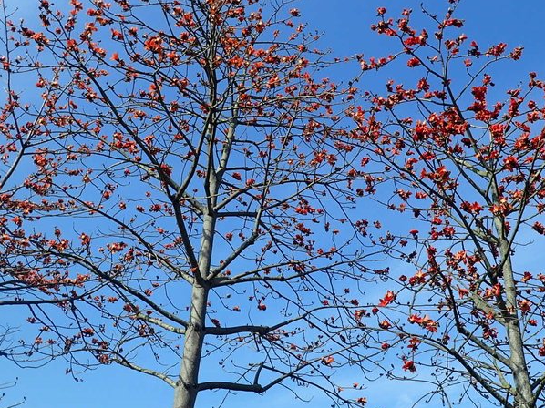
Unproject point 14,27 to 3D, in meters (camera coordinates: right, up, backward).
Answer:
(-4.50, 3.06, -11.77)

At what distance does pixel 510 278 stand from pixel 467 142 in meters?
2.12

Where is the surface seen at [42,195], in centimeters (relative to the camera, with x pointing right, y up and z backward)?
(-432, 15, -1246)

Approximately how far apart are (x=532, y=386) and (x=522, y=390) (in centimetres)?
16

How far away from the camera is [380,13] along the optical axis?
9201 mm

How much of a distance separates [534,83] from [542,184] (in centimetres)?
139

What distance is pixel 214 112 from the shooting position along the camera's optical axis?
10.5 meters

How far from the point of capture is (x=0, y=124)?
12.8m

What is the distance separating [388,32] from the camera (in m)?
9.24

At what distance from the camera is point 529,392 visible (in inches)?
345

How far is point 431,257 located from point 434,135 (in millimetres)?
1710

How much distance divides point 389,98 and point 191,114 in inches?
151

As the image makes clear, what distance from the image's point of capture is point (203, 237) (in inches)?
510

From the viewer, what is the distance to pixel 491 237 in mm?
9518

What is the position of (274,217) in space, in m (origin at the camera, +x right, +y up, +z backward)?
(0.05, -0.27, -13.15)

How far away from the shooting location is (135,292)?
1143 centimetres

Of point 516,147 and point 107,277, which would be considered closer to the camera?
point 516,147

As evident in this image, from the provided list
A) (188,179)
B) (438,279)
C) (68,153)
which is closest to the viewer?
(438,279)

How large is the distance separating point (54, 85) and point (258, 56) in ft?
12.2

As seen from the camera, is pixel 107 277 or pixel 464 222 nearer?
pixel 464 222

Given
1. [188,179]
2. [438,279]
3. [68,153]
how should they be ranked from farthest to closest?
[68,153]
[188,179]
[438,279]

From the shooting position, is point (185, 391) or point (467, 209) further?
point (185, 391)

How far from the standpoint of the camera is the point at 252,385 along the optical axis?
38.3 ft
